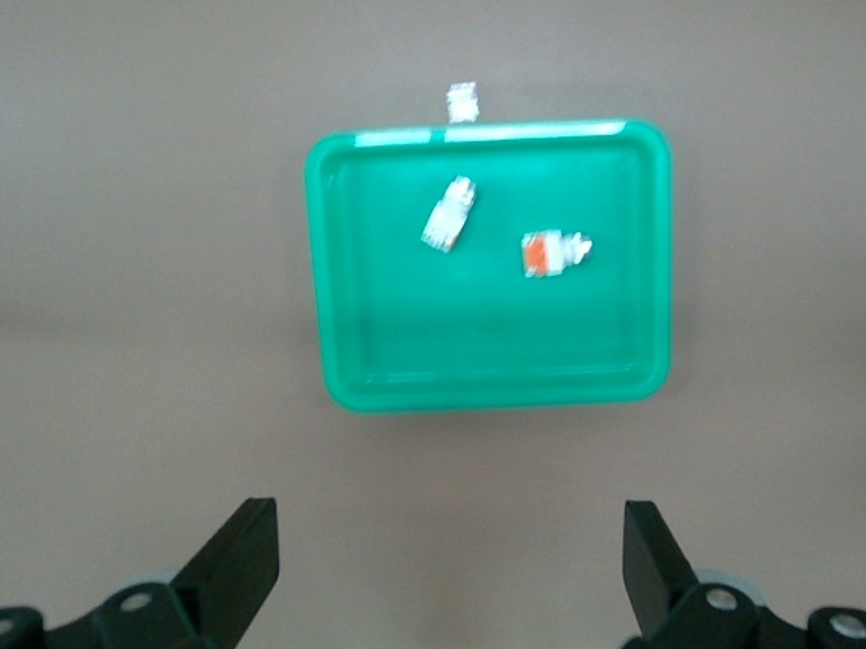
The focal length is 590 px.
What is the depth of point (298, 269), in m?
0.571
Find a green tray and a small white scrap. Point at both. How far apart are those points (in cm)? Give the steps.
Green tray: pixel (486, 393), depth ≈ 57.1 cm
Small white scrap: pixel (463, 103), depth ≈ 53.9 cm
Difference in the image plane ≈ 27.2 cm
Depth difference = 57.1 − 53.9 = 3.2 cm
Straight-line distance = √(difference in the image plane² + depth difference²) = √(27.2² + 3.2²) = 27.4 cm
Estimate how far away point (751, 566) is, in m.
0.639
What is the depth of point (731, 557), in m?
0.636
